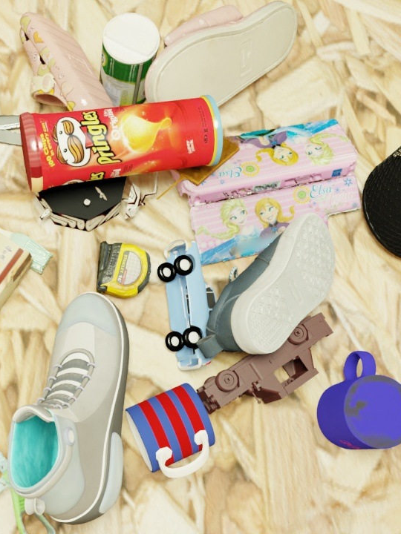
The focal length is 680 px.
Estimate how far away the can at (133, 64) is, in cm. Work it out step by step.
Edges: (132, 13), (126, 105)
True size across the line of sight ~ 11.5 cm
Size in the image = sqrt((132 - 126)**2 + (105 - 13)**2) = 92 px
Depth = focal length * true size / size in the image = 680 * 11.5 / 92 = 85.0 cm
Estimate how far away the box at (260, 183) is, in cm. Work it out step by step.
Edges: (190, 212), (357, 160)
True size across the line of sight ~ 21.8 cm
Size in the image = sqrt((357 - 190)**2 + (212 - 160)**2) = 175 px
Depth = focal length * true size / size in the image = 680 * 21.8 / 175 = 84.7 cm
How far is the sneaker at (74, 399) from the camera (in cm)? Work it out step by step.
Edges: (78, 295), (66, 524)
True size across the line of sight ~ 23.5 cm
Size in the image = sqrt((78 - 66)**2 + (524 - 295)**2) = 229 px
Depth = focal length * true size / size in the image = 680 * 23.5 / 229 = 69.8 cm
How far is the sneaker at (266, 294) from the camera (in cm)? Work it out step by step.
Edges: (206, 357), (330, 233)
True size across the line of sight ~ 20.4 cm
Size in the image = sqrt((330 - 206)**2 + (357 - 233)**2) = 175 px
Depth = focal length * true size / size in the image = 680 * 20.4 / 175 = 79.3 cm
